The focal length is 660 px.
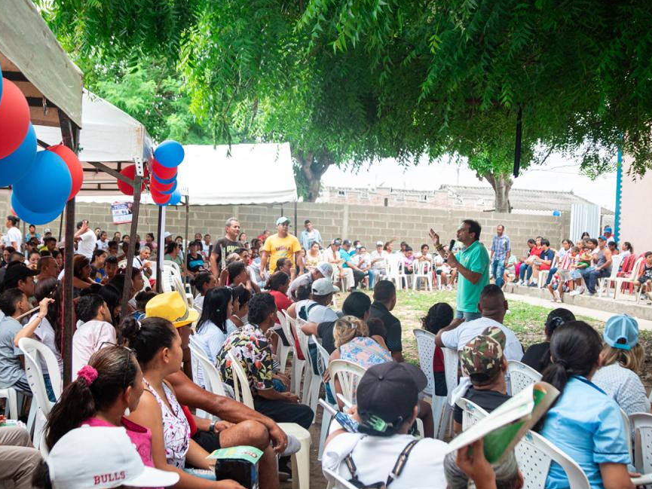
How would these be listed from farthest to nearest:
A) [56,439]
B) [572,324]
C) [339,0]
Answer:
[339,0] → [572,324] → [56,439]

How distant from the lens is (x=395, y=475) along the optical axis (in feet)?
7.60

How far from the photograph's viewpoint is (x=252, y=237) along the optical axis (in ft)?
77.7

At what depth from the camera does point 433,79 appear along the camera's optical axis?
4597 millimetres

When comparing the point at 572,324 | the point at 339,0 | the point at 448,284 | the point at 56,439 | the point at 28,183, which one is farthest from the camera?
the point at 448,284

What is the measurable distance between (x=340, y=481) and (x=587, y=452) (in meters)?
1.16

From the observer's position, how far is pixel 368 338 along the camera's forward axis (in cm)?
463

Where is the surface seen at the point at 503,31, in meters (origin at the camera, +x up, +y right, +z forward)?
(1.57, 1.30, 4.82)

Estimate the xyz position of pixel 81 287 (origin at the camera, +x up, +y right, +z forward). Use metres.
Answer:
(-0.48, -2.76, 7.44)

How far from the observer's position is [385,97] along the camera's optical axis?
6125 millimetres

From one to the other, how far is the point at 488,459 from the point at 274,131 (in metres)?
6.74

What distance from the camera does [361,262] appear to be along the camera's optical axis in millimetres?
20710

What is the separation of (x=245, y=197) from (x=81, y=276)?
7875mm

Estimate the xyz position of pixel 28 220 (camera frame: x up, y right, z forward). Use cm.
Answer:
(16, -197, 437)

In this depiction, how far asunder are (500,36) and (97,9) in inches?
121

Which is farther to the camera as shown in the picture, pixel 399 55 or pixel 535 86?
pixel 399 55

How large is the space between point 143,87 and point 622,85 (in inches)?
875

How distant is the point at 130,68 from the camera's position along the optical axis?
18.5ft

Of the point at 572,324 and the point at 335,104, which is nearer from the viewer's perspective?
the point at 572,324

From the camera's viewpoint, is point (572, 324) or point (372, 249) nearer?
point (572, 324)

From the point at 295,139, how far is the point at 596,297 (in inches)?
472

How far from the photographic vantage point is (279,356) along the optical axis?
22.9ft

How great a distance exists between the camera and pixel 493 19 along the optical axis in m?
4.32
